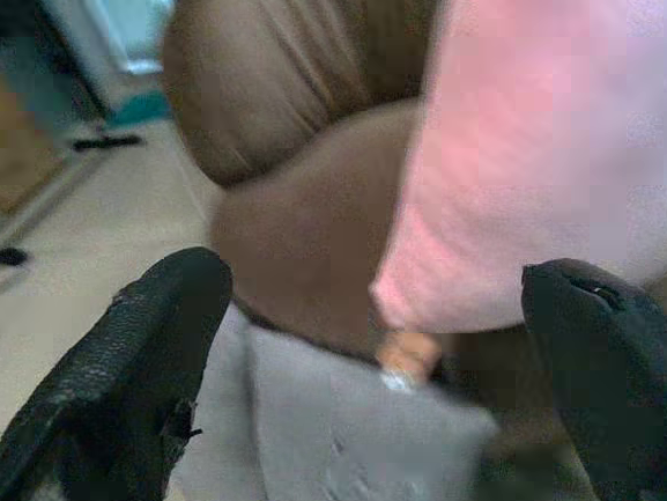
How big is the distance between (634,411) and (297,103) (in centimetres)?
73.3

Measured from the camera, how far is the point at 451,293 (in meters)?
0.29

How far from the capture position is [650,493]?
6.4 centimetres

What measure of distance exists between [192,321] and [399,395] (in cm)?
38.0

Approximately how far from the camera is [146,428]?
66 millimetres

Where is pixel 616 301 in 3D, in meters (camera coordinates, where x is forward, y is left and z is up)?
(0.073, -0.044, -0.008)

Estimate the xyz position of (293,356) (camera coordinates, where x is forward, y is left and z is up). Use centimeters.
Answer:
(49.8, 4.2, -11.2)

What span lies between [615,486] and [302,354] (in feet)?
1.44

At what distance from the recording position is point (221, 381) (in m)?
0.54

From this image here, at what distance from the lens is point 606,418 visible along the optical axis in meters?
0.07

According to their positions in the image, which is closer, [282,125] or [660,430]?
[660,430]

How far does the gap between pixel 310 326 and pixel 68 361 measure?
465 mm

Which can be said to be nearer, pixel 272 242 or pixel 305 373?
pixel 305 373

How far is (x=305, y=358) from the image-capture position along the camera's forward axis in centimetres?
49.2

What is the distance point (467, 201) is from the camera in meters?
0.25

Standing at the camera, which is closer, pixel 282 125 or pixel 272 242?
pixel 272 242

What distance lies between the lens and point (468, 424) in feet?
1.34
